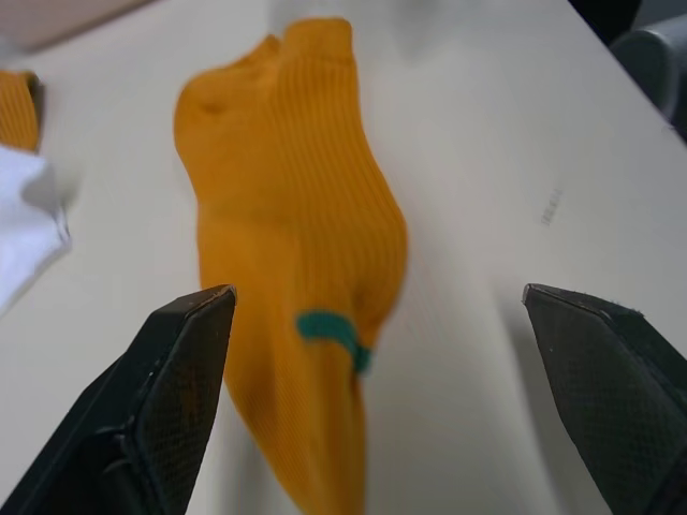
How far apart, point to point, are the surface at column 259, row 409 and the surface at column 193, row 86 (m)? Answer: roughly 0.153 m
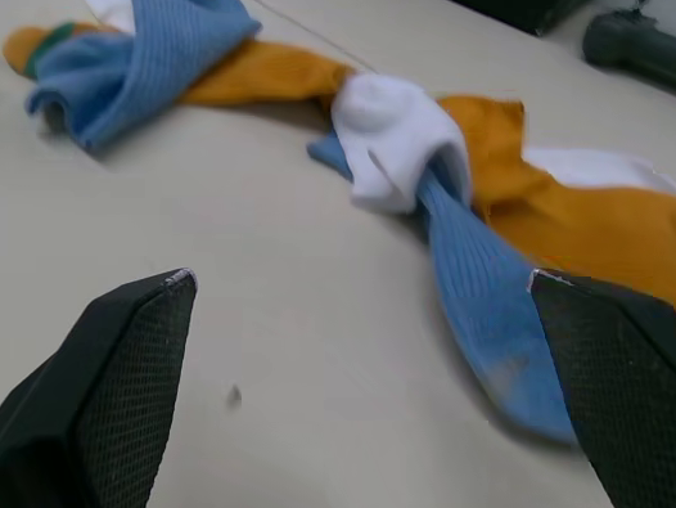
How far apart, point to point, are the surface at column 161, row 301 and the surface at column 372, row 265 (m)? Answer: roughly 0.134 m
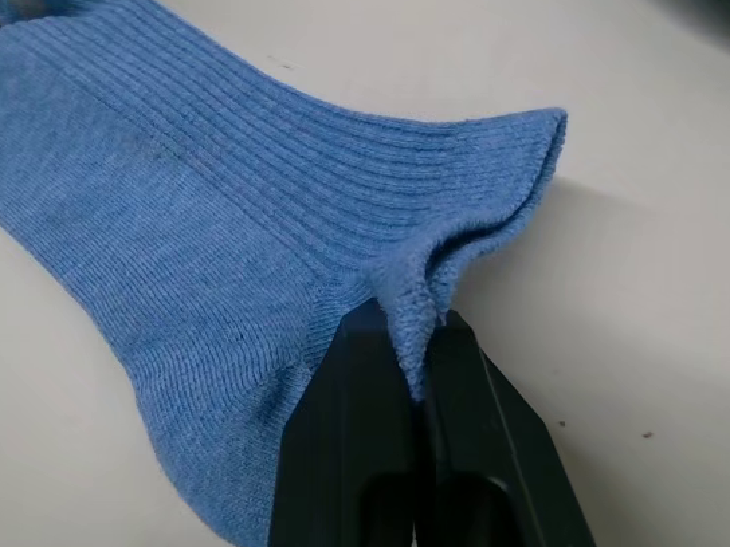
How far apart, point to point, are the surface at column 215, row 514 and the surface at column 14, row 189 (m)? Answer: roughly 0.098 m
